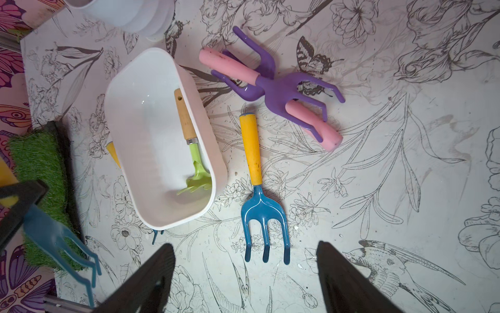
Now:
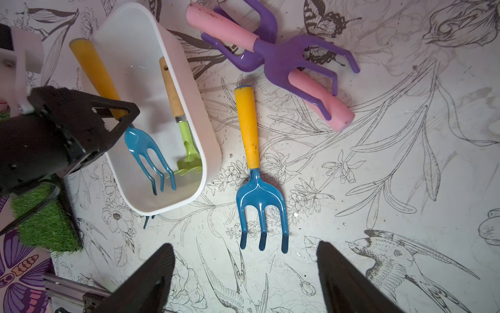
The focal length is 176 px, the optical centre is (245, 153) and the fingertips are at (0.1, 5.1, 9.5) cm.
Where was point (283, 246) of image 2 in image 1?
[285, 258]
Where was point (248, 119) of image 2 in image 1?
[251, 141]
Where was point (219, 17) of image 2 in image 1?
[226, 58]
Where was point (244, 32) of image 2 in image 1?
[247, 70]
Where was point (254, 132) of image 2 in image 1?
[257, 153]
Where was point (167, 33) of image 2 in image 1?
[182, 69]
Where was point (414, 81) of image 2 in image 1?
[390, 110]
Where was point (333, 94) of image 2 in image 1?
[323, 121]
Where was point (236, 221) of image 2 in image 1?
[241, 235]
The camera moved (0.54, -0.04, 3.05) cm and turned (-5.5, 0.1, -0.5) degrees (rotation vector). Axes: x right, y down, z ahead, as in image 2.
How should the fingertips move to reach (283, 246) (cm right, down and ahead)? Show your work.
Same point in image 1: (285, 258)
Lens distortion: small
With the camera's turn undone = (285, 258) rotated by (5.5, -0.1, 0.5) degrees = (282, 237)
Disparity in y = 237 - 246 = -9 px, too small to triangulate
Estimated depth ≈ 25.0 cm
Right of the camera ≈ 5.4 cm
Down from the camera ≈ 12.3 cm
Offset = (right, down, depth) - fingertips = (5.4, 12.3, 25.0) - (0.1, 5.1, 9.5) = (5.3, 7.2, 15.5) cm
Is that point where the fingertips would close? no
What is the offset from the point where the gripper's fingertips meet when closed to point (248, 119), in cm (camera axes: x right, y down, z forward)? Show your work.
Same point in image 1: (251, 141)
Lens distortion: small
With the camera's turn undone = (251, 141) rotated by (5.5, -0.1, 0.5) degrees = (251, 124)
Disparity in y = 124 - 119 = 5 px, too small to triangulate
Estimated depth ≈ 22.8 cm
Right of the camera ≈ 0.4 cm
Down from the camera ≈ -4.1 cm
Offset = (right, down, depth) - fingertips = (0.4, -4.1, 22.8) - (0.1, 5.1, 9.5) = (0.3, -9.2, 13.3) cm
Is that point where the fingertips would close? no
